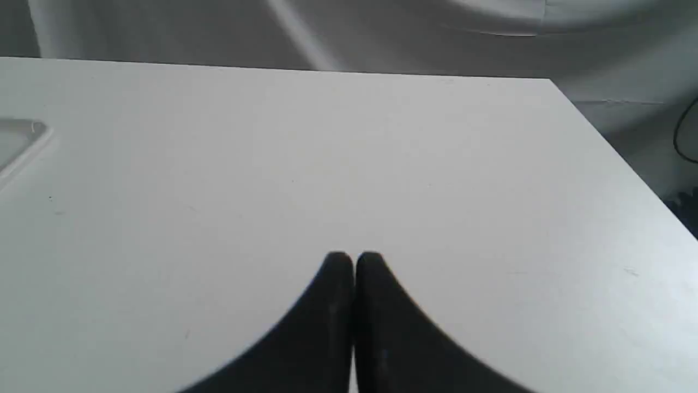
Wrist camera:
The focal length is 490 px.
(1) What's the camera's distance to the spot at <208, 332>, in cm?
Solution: 30.6 centimeters.
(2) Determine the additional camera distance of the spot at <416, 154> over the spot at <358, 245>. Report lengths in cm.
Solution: 13.4 centimeters.
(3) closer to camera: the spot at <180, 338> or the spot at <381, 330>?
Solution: The spot at <381, 330>.
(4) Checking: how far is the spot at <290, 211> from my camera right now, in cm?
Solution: 41.7 centimeters.
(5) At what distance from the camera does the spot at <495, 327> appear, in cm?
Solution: 33.4 centimeters.
